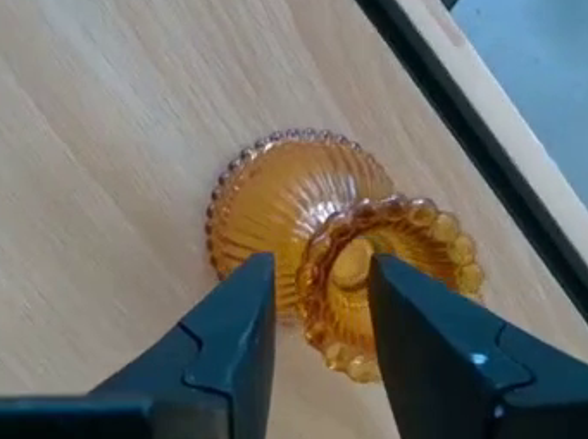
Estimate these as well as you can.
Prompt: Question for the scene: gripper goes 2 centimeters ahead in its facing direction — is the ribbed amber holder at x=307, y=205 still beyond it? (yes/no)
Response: yes

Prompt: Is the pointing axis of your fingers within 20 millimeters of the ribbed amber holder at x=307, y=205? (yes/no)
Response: yes

